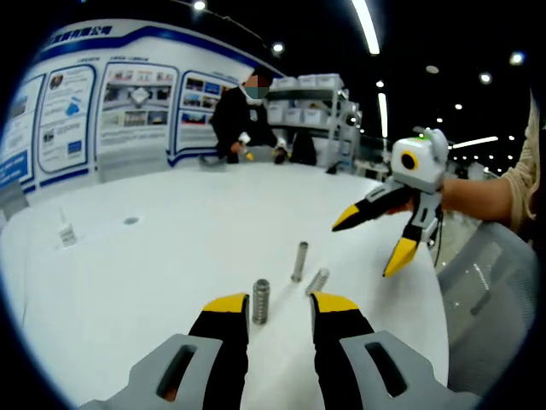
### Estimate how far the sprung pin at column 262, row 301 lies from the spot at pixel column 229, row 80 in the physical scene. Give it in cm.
Approximately 283.6 cm.

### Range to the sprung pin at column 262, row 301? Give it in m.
Somewhere near 0.149 m.

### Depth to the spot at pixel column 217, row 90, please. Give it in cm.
I'd say 201.6 cm.

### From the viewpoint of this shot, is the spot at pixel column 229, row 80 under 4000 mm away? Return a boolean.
true

